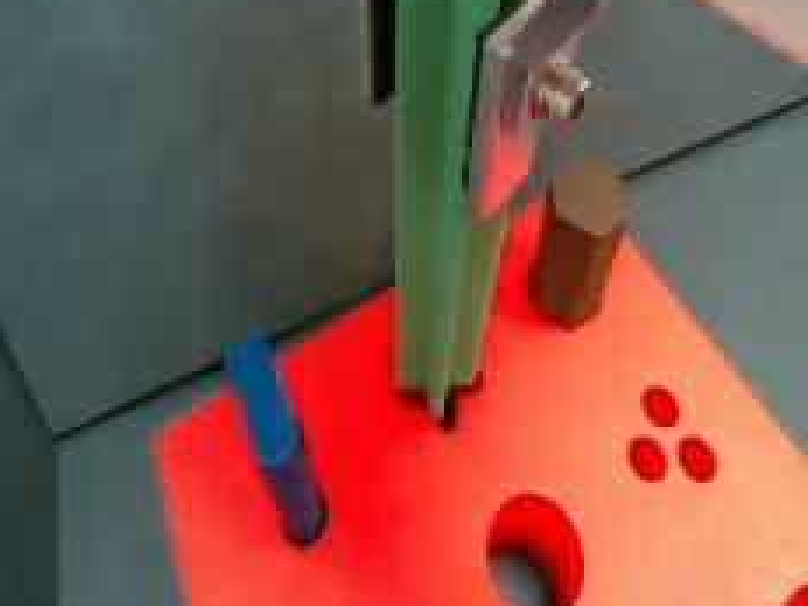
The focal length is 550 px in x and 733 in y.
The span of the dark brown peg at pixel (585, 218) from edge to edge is 3 cm.
